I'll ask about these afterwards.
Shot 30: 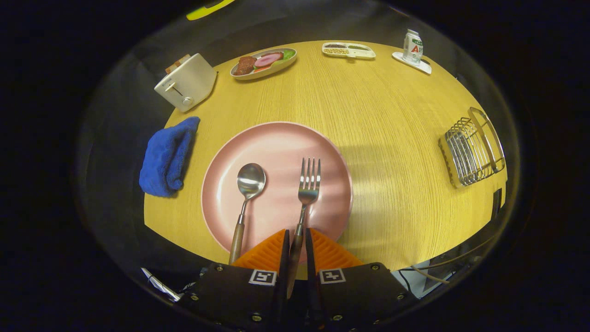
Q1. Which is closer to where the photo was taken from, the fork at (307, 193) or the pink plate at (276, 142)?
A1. The closer one is the fork.

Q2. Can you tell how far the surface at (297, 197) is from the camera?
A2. Looks like 18.1 cm.

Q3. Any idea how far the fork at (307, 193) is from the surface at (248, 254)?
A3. Somewhere around 10.1 cm.

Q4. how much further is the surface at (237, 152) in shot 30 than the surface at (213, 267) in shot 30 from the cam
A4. Approximately 15.1 cm.

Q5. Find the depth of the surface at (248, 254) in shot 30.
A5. Roughly 9.3 cm.

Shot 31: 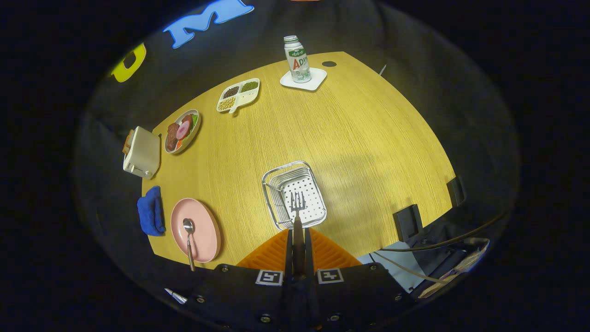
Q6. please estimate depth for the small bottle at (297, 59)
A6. Roughly 31.8 cm.

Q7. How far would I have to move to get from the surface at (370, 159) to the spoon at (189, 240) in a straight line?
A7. 53.0 cm or so.

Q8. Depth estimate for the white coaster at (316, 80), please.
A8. Its depth is about 40.9 cm.

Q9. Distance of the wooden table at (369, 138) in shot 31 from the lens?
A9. Around 32.2 cm.

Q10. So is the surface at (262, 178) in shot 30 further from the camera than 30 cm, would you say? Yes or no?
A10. No

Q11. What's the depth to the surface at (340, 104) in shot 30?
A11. It's roughly 22.4 cm from the lens.

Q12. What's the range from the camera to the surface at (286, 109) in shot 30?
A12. The depth is 24.0 cm.

